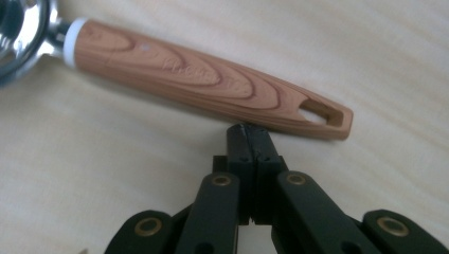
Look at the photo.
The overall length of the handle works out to 5.8 inches.
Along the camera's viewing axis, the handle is 4.3 inches out.
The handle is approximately 1.0 inches in width.
